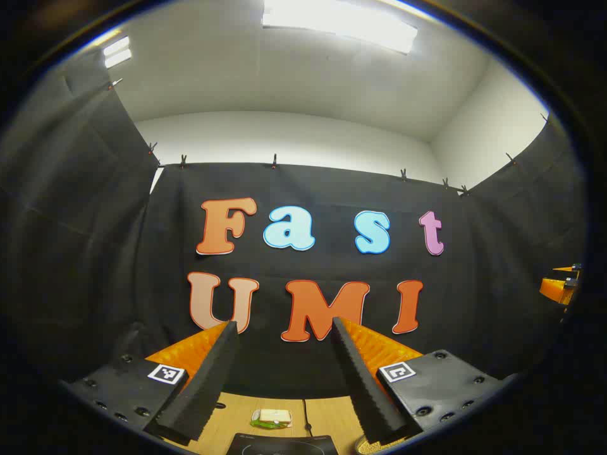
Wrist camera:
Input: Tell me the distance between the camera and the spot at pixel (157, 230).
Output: The camera is 29.3 inches from the spot at pixel (157, 230).
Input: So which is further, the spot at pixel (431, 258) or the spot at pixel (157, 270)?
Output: It would be the spot at pixel (431, 258).
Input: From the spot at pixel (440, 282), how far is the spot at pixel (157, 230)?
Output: Close to 53.5 inches.
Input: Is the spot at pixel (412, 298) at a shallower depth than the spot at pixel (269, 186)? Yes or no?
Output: yes
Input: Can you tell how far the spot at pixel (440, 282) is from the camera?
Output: It's roughly 30.6 inches from the lens.
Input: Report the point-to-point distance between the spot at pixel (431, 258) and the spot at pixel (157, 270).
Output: Estimated: 48.9 inches.
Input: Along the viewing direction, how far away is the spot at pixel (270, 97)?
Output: Roughly 68.9 inches.
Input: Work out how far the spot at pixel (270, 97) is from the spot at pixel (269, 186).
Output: Estimated: 63.8 inches.
